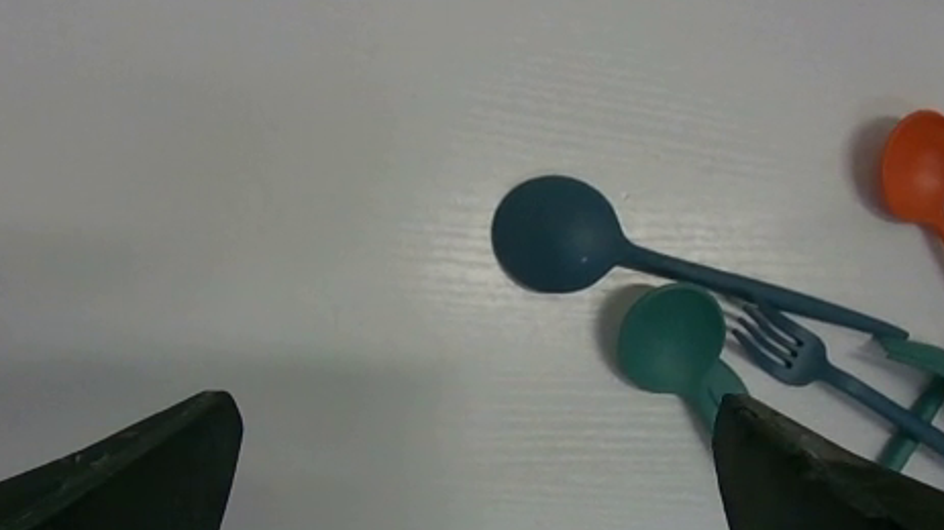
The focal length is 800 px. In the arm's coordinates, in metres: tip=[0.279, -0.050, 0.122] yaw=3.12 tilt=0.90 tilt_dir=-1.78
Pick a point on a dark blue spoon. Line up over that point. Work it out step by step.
Dark blue spoon: pixel (553, 231)
Going straight down, the gripper lands at: (401, 367)
Error right in the image ~ 0.052 m
Error up in the image ~ 0.046 m
Image right, in the arm's axes = (cos(yaw), sin(yaw)) = (cos(3.12), sin(3.12)) = (-1.000, 0.022)
Image up, in the arm's axes = (-sin(yaw), cos(yaw)) = (-0.022, -1.000)
Move = error right * image right + error up * image up = 0.052 * (-1.000, 0.022) + 0.046 * (-0.022, -1.000) = (-0.053, -0.045) m
Target = tip + move = (0.279, -0.050) + (-0.053, -0.045) = (0.226, -0.095) m
Length of the move = sqrt((-0.053)**2 + (-0.045)**2) = 0.070 m
Lined up already (within 0.02 m)? 0.070 >= 0.02, so no
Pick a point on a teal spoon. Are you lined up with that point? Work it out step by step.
Teal spoon: pixel (669, 333)
Going straight down, the gripper lands at: (401, 367)
Error right in the image ~ 0.095 m
Error up in the image ~ 0.011 m
Image right, in the arm's axes = (cos(yaw), sin(yaw)) = (cos(3.12), sin(3.12)) = (-1.000, 0.022)
Image up, in the arm's axes = (-sin(yaw), cos(yaw)) = (-0.022, -1.000)
Move = error right * image right + error up * image up = 0.095 * (-1.000, 0.022) + 0.011 * (-0.022, -1.000) = (-0.095, -0.009) m
Target = tip + move = (0.279, -0.050) + (-0.095, -0.009) = (0.184, -0.059) m
Length of the move = sqrt((-0.095)**2 + (-0.009)**2) = 0.095 m
Lined up (within 0.02 m)? 0.095 >= 0.02, so no
